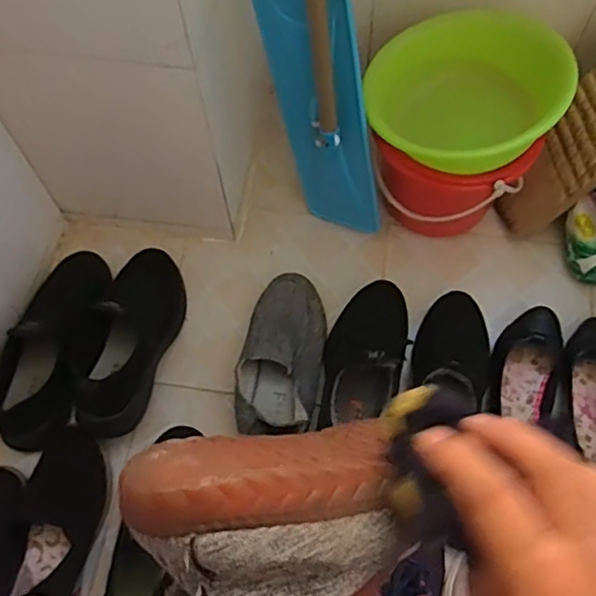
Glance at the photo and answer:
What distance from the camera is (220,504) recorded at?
10.35 inches

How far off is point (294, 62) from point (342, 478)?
56.0cm

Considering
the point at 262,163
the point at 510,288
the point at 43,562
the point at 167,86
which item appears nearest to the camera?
the point at 43,562

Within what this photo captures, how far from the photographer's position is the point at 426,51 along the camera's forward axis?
0.743m

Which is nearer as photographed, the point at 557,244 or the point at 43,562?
the point at 43,562

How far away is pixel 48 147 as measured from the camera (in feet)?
2.594

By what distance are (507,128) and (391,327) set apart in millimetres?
289

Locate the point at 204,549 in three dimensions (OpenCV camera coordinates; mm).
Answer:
(-40, 107, 259)

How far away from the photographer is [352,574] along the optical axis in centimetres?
28.3

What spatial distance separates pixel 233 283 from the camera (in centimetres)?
88.0

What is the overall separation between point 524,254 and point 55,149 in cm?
66.2

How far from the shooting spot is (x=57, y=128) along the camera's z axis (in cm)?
77.2

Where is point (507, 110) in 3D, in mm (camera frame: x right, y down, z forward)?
(243, -218, 702)

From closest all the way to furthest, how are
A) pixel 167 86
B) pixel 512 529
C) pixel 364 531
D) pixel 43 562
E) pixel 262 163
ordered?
pixel 512 529 < pixel 364 531 < pixel 43 562 < pixel 167 86 < pixel 262 163

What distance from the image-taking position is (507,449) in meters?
0.274

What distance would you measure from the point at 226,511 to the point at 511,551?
0.392ft

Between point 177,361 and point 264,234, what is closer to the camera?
point 177,361

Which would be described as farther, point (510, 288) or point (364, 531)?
point (510, 288)

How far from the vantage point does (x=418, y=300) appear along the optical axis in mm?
857

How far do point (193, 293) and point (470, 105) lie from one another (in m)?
0.444

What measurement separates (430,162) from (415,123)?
5.0 centimetres

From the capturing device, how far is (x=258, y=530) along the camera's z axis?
26.7 centimetres

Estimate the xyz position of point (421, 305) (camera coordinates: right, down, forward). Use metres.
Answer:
(0.175, 0.010, 0.853)
